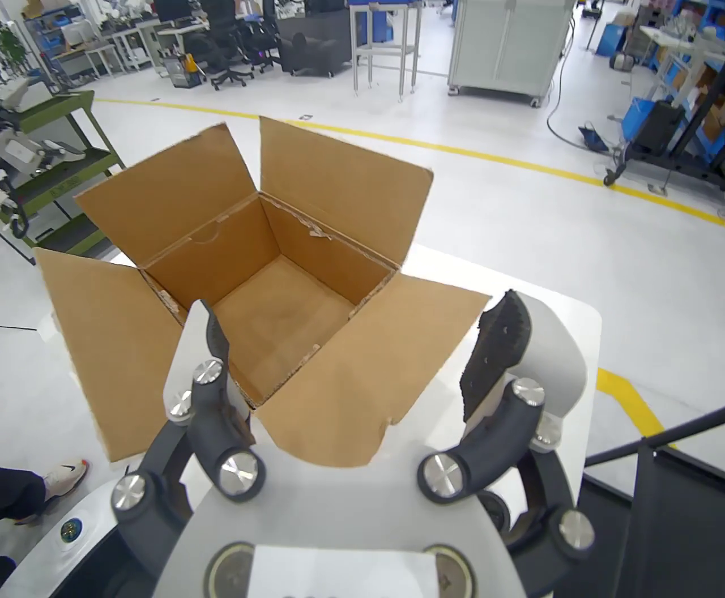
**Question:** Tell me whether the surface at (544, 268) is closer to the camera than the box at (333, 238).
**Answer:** no

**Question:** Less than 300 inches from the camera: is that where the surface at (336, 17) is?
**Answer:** yes

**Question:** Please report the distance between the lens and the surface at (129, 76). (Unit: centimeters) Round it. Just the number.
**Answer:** 448

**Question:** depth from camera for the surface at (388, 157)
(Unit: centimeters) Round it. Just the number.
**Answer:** 30

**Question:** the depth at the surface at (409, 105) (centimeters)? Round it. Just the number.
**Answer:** 272

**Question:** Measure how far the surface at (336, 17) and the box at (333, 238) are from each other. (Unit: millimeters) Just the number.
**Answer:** 4227

